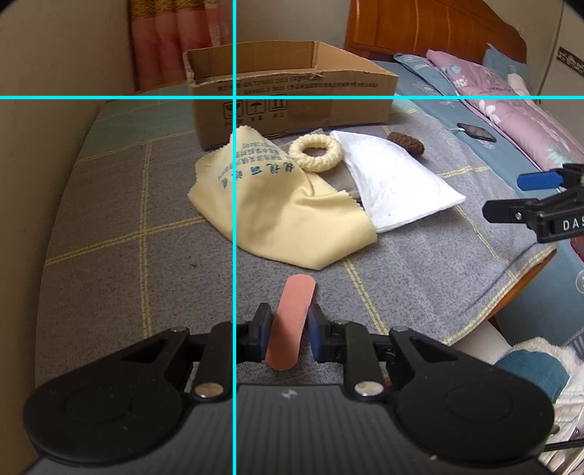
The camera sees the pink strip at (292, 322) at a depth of fifteen centimetres.
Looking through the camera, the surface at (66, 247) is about nineteen centimetres away.
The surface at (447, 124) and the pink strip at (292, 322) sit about eighty-two centimetres from each other.
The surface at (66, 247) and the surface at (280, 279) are twenty centimetres apart.
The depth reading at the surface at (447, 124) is sixty-seven centimetres.
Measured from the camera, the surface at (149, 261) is nineteen centimetres away.
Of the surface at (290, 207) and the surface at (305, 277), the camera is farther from the surface at (290, 207).
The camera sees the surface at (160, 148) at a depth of twenty-seven centimetres.
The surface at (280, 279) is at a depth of eighteen centimetres.
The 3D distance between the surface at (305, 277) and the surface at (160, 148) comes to twenty-three centimetres.
